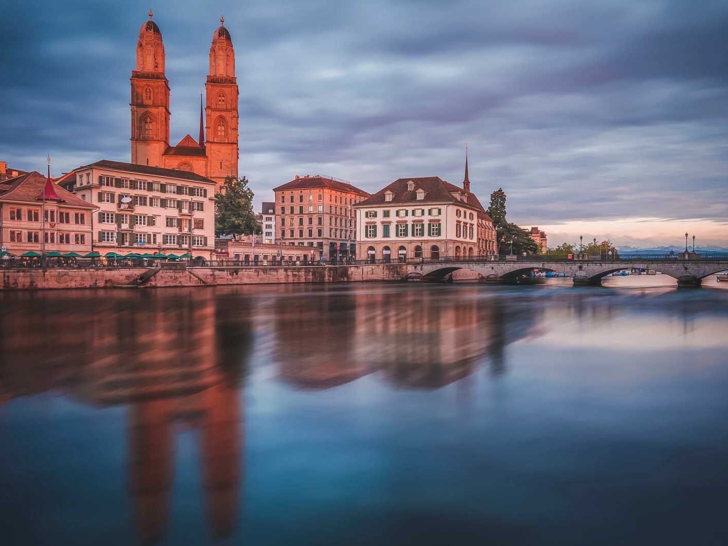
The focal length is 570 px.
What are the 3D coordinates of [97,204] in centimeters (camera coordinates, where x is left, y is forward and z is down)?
(2932, 6387, -749)

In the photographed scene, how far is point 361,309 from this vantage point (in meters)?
32.2

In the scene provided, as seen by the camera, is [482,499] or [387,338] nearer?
[482,499]

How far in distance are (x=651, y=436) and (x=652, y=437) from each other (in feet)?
0.06

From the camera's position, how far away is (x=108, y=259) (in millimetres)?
58841

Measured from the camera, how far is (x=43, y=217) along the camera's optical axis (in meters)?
49.3

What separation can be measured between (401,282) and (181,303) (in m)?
39.6

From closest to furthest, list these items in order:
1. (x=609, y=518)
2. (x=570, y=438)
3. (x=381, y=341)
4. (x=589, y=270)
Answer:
(x=609, y=518) < (x=570, y=438) < (x=381, y=341) < (x=589, y=270)

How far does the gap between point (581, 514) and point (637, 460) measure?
2039 mm

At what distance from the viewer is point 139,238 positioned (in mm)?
67597

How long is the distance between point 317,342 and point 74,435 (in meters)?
10.7

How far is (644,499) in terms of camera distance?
20.5 ft

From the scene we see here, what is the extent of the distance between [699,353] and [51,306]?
32.4m

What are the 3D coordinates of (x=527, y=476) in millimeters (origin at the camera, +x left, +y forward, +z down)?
(-1990, 6942, 2468)

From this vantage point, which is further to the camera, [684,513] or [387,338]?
[387,338]

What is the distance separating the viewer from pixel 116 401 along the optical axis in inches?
422

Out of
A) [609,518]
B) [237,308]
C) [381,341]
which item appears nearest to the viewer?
[609,518]

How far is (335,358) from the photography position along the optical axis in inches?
614

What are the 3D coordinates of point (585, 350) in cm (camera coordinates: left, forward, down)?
(-678, 1749, 237)

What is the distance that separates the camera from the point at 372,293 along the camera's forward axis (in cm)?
4784

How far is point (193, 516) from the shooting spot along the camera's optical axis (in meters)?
5.93

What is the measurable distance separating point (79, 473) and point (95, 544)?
2014 millimetres

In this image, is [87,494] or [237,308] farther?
[237,308]
